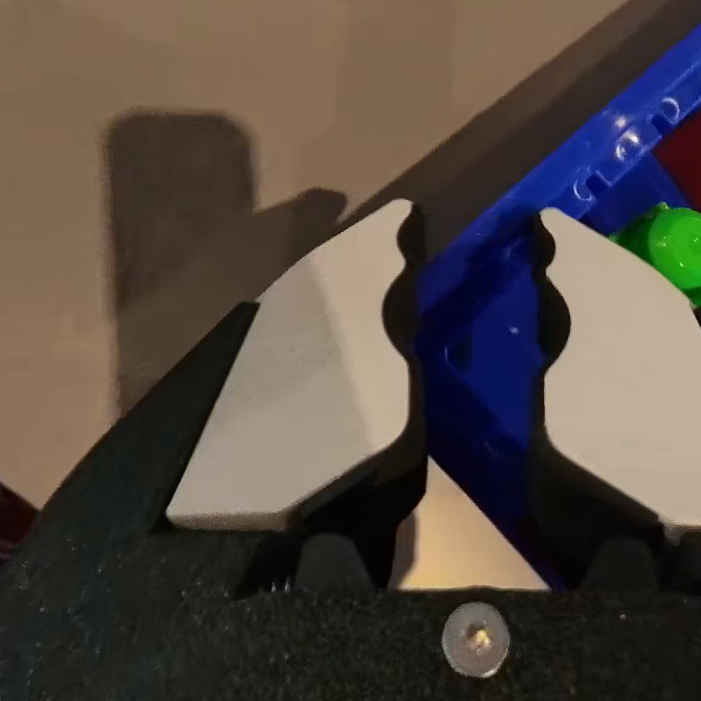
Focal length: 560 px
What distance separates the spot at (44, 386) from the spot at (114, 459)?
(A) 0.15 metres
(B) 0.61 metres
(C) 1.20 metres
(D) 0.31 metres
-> A
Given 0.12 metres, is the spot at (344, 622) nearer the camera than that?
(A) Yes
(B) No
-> A
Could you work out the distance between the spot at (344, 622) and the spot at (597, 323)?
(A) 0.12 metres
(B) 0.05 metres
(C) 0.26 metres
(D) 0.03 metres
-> B
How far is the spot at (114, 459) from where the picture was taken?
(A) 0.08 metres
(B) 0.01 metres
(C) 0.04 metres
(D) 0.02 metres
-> A
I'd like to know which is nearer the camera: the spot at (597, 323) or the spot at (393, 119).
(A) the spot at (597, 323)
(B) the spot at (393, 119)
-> A
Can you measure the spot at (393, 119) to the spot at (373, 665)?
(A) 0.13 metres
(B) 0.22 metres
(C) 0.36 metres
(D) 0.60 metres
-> B
